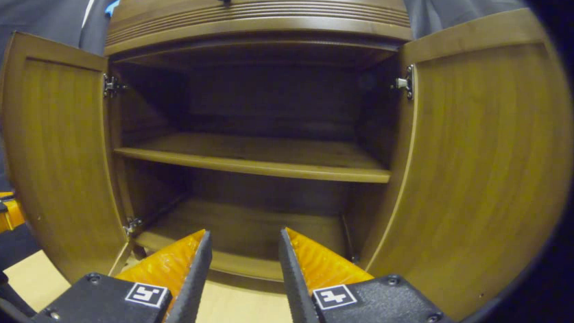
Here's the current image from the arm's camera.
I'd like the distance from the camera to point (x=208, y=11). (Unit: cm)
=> 24.6 cm
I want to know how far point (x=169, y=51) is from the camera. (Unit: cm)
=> 28.8 cm
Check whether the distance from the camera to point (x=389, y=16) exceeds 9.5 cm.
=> yes
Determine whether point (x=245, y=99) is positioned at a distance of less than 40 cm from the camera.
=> no
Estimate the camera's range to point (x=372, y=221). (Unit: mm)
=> 397 mm
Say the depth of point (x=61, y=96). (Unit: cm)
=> 20.1 cm
